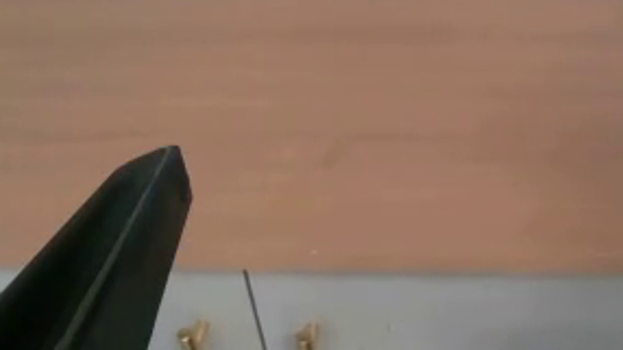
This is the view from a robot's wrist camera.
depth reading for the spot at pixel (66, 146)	539 millimetres
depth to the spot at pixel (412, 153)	500 millimetres
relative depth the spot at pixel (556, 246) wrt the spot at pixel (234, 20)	-246 millimetres
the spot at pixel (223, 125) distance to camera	543 millimetres
